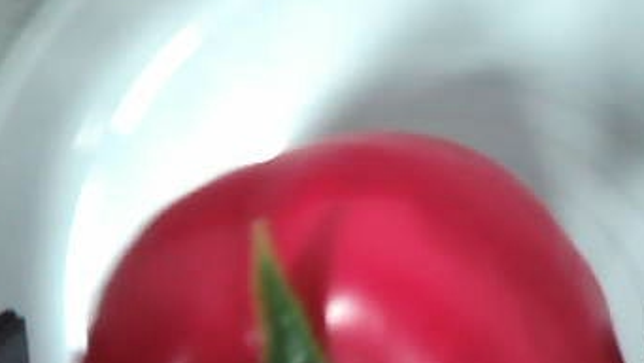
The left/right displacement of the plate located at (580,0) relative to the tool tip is 1.5in right.
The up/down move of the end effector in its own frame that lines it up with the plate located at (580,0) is 1.6in up.
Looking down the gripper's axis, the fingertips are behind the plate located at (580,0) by 1.4in.
